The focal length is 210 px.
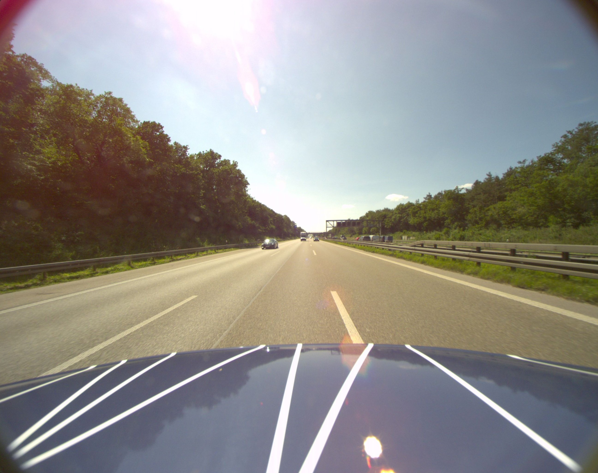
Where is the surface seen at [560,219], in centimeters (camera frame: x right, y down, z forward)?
(3337, -245, 2695)

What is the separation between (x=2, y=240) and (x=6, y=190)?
389 cm

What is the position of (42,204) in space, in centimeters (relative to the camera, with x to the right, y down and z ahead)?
(-1869, -248, 1520)

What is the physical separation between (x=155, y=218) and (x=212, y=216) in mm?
11120

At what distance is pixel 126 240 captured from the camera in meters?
17.9

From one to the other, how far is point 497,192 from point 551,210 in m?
18.2

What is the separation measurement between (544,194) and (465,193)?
2861cm

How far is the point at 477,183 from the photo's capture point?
51.8 meters

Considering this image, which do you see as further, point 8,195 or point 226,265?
point 8,195

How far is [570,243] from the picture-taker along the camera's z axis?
75.7ft

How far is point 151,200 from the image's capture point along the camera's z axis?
23.2 m

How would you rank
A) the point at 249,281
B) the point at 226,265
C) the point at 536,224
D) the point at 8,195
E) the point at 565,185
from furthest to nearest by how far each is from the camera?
1. the point at 536,224
2. the point at 565,185
3. the point at 8,195
4. the point at 226,265
5. the point at 249,281

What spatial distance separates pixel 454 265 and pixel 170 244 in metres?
23.7

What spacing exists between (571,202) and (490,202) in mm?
15573

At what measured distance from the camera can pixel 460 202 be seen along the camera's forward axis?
4572 cm

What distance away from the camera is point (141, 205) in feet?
74.7

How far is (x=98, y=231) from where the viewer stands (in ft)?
54.8

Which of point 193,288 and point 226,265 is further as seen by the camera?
point 226,265

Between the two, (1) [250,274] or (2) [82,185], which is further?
(2) [82,185]

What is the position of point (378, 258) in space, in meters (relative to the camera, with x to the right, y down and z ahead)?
(5.33, 1.30, 14.25)

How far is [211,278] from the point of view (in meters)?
8.98

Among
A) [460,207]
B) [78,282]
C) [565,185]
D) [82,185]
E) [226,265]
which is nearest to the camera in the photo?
[78,282]

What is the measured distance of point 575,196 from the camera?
25.0 metres
